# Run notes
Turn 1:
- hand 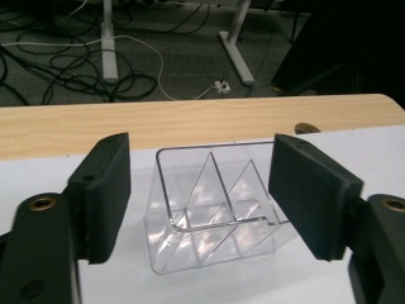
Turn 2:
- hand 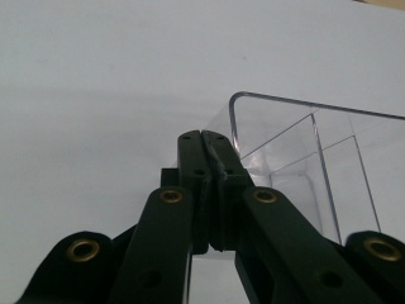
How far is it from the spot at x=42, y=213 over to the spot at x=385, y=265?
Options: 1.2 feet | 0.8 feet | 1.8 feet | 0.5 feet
0.5 feet
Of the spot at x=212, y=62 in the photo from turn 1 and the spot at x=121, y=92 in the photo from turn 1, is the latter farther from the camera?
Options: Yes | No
No
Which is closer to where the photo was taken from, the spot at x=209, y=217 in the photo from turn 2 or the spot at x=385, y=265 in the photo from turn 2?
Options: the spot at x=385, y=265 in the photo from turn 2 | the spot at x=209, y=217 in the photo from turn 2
the spot at x=385, y=265 in the photo from turn 2
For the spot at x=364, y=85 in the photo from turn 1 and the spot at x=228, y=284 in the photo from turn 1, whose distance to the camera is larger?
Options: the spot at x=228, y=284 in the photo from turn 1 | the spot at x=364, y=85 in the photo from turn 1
the spot at x=364, y=85 in the photo from turn 1
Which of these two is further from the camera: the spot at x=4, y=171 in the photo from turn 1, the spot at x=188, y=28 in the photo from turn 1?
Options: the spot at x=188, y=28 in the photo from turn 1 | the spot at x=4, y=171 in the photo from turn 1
the spot at x=188, y=28 in the photo from turn 1
